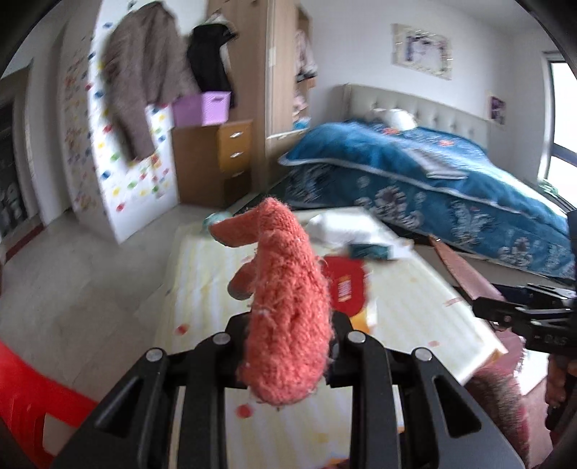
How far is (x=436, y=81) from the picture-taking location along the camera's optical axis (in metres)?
1.621

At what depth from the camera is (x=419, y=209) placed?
1.940 ft

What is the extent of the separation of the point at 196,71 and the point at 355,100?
166.4cm

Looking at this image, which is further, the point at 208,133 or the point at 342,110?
the point at 342,110

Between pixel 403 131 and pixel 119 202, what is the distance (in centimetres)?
235.2

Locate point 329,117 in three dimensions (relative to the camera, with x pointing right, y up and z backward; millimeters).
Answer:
(495, 1495, -2291)

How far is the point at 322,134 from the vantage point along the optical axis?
576 millimetres

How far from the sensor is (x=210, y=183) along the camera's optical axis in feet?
4.562

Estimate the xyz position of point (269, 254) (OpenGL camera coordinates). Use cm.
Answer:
(-0.8, -0.5, -9.4)

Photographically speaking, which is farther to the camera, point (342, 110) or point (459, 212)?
point (342, 110)

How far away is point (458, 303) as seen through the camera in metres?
0.275

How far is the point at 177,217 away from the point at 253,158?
713 mm

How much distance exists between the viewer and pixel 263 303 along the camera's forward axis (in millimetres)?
79

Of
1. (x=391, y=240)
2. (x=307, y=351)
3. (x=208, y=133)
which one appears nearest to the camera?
(x=307, y=351)

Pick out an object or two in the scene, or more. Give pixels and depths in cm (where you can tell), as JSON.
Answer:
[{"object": "red packet", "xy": [348, 285], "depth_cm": 31.0}, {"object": "coral-pink fuzzy cloth", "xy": [285, 289], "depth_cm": 8.1}, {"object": "teal wrapper", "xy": [371, 251], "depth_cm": 36.1}, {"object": "red stool", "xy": [32, 393]}, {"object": "bed", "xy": [451, 180], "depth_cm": 50.2}]

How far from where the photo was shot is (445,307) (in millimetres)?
271

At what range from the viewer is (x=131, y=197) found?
1121 millimetres

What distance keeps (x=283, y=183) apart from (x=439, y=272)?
146.2cm
